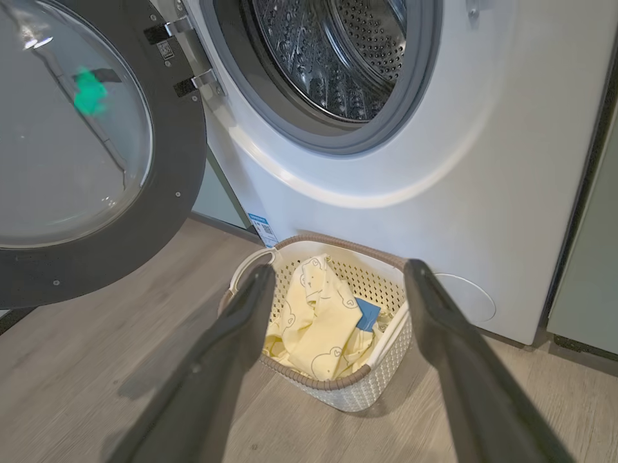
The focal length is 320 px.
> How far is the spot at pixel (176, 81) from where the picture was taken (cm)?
47.3cm.
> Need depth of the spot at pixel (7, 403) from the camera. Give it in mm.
Approximately 753mm.
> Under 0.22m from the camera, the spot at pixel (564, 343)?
no
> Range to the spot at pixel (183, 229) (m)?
About 1.135m.
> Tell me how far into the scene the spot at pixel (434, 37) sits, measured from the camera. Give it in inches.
The spot at pixel (434, 37) sits about 10.5in away.
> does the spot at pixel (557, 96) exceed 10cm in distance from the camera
yes
